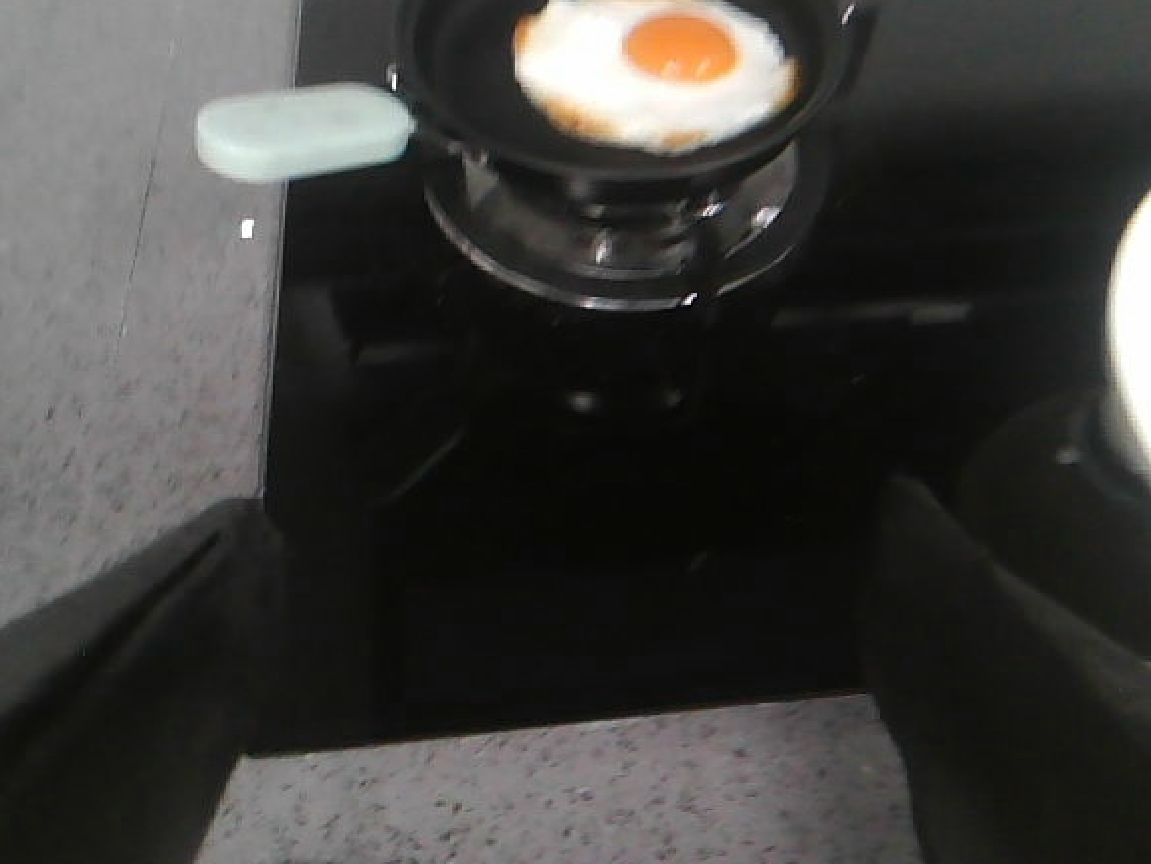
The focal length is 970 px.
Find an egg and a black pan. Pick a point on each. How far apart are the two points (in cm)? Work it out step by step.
Egg: at (650, 66), depth ≈ 36.3 cm
Black pan: at (466, 0), depth ≈ 39.0 cm
Gap in the image plane ≈ 7.9 cm
Depth gap = 39.0 - 36.3 = 2.7 cm
Straight-line distance = √(gap in the image plane² + depth gap²) = √(7.9² + 2.7²) = 8.3 cm
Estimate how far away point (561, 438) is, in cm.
35.4
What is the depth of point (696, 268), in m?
0.390
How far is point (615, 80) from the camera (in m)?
0.359
